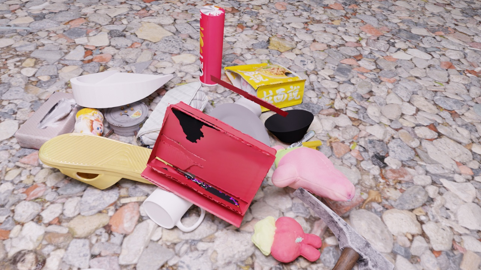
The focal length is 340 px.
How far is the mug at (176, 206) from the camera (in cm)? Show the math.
Opposite edges: (145, 199), (198, 226)
Real size across the line of sight ≈ 11.8 cm
Size in the image = √((198 - 145)² + (226 - 199)²) = 59 px
Depth = focal length × real size / size in the image = 340 × 11.8 / 59 = 68.0 cm
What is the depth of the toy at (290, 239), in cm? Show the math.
Opposite edges: (251, 239), (321, 240)
Real size across the line of sight ≈ 13.2 cm
Size in the image = √((321 - 251)² + (240 - 239)²) = 70 px
Depth = focal length × real size / size in the image = 340 × 13.2 / 70 = 64.1 cm
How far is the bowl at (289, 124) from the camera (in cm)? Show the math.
Opposite edges: (264, 122), (312, 122)
Real size across the line of sight ≈ 12.0 cm
Size in the image = 312 - 264 = 48 px
Depth = focal length × real size / size in the image = 340 × 12.0 / 48 = 85.0 cm
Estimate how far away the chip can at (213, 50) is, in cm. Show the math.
Opposite edges: (212, 5), (212, 85)
Real size across the line of sight ≈ 23.2 cm
Size in the image = 85 - 5 = 80 px
Depth = focal length × real size / size in the image = 340 × 23.2 / 80 = 98.6 cm
